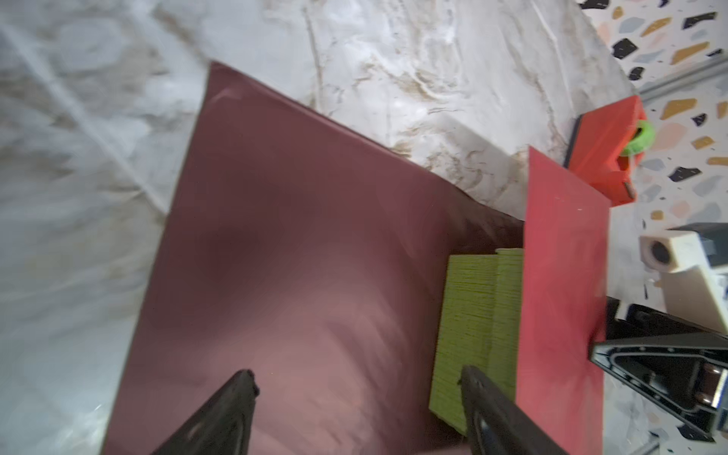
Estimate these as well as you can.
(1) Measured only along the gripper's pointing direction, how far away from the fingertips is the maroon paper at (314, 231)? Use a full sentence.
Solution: In the gripper's forward direction, the gap from the tips to the maroon paper at (314, 231) measures 9.7cm.
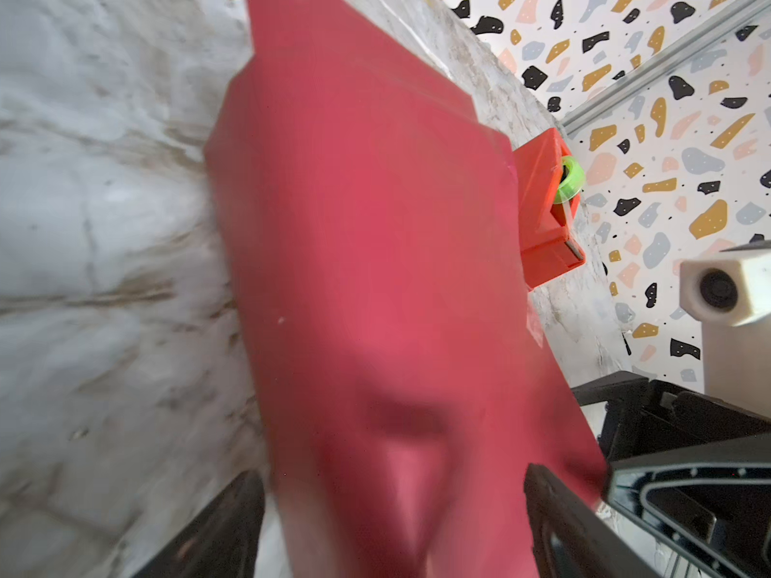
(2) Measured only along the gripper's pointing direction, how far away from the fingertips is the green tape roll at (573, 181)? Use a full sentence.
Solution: In the gripper's forward direction, the gap from the tips to the green tape roll at (573, 181) measures 27.7cm.
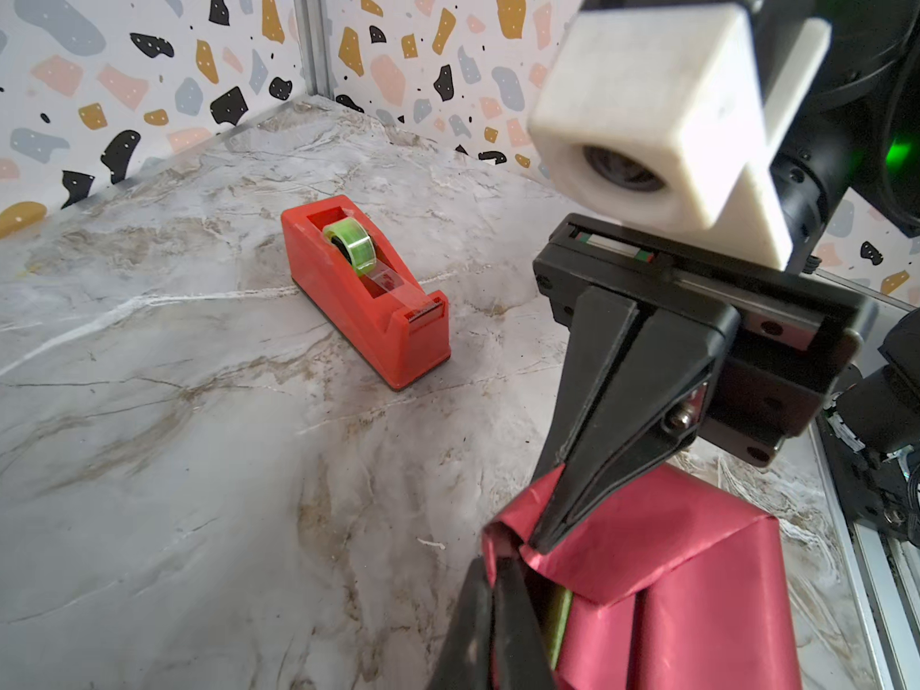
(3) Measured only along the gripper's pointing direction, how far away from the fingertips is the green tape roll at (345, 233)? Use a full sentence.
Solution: In the gripper's forward direction, the gap from the tips to the green tape roll at (345, 233) measures 23.9cm.
